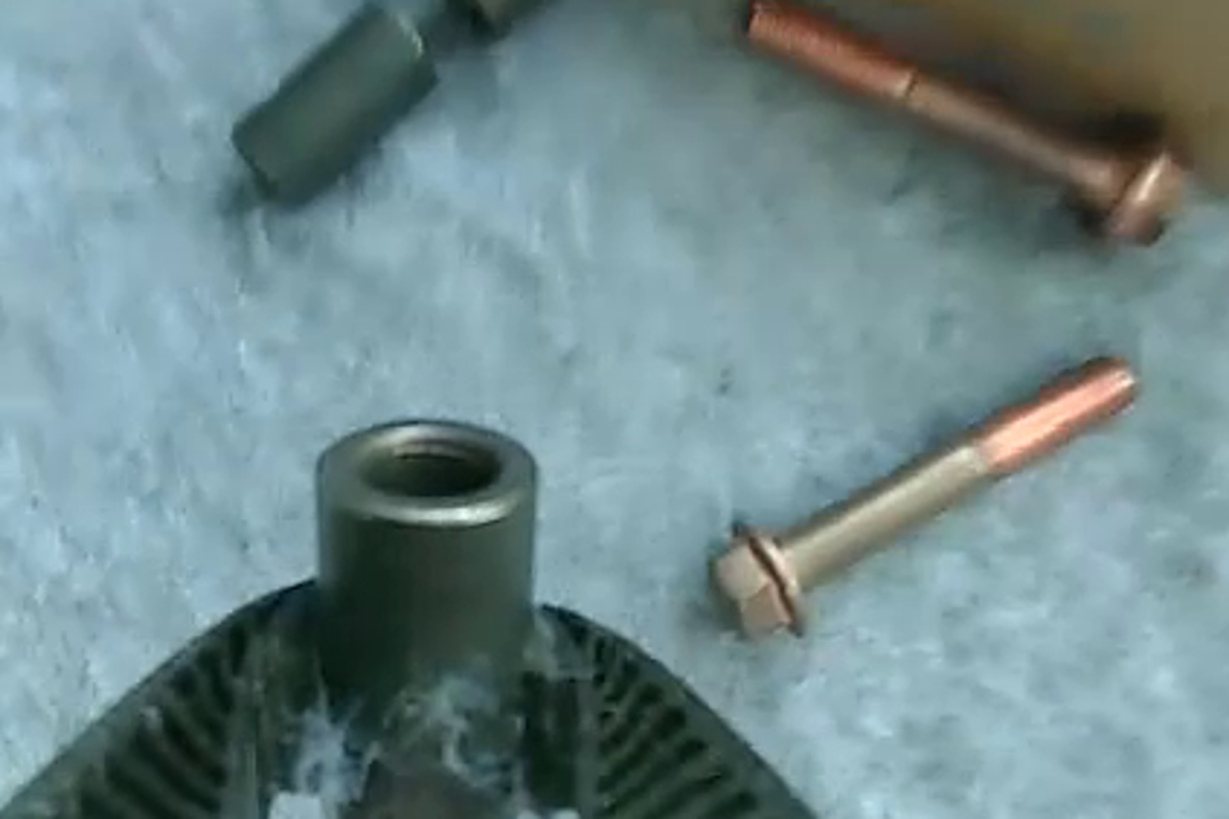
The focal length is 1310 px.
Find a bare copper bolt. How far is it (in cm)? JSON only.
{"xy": [765, 570], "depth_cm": 20.3}
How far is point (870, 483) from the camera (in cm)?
21.6
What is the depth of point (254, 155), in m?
0.217
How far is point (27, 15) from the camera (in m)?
0.238
